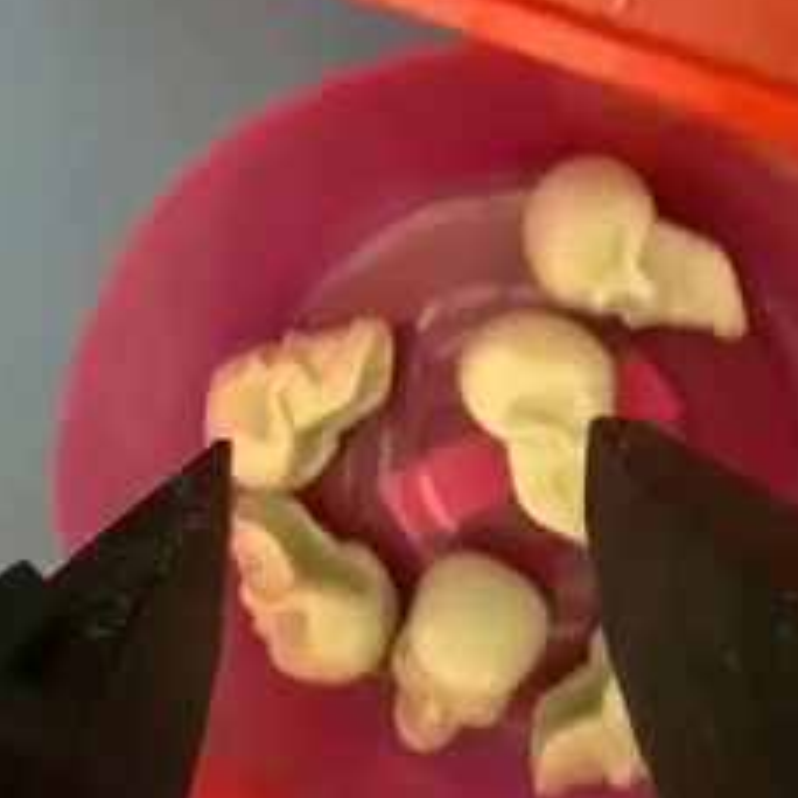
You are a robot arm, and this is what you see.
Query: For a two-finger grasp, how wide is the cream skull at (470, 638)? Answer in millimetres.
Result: Maybe 19 millimetres.
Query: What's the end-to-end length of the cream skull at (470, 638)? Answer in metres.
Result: 0.032 metres, roughly.
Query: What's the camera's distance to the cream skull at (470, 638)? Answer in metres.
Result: I'd estimate 0.168 metres.
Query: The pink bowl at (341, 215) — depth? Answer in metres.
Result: 0.185 metres.
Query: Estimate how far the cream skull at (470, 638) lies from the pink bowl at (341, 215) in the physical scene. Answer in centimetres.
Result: Approximately 6.8 centimetres.
